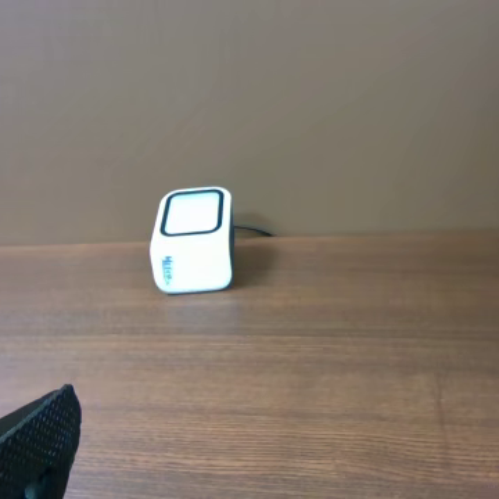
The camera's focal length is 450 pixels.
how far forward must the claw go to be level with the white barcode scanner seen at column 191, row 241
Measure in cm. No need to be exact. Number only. 39
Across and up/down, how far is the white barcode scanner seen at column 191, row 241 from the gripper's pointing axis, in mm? 119 to the left, 131 down
